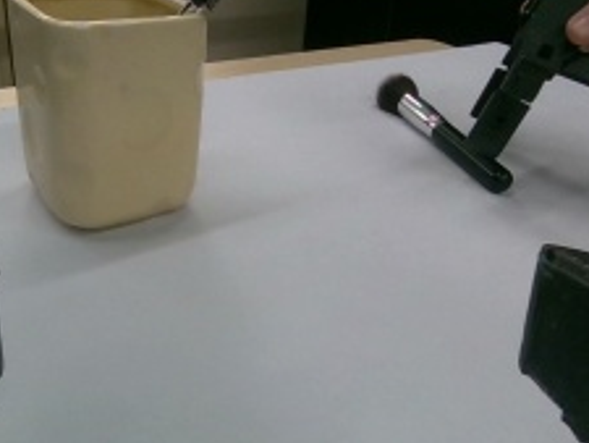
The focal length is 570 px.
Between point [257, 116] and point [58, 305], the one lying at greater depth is point [257, 116].
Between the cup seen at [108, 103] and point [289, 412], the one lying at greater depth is the cup seen at [108, 103].
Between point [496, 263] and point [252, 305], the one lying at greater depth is point [496, 263].
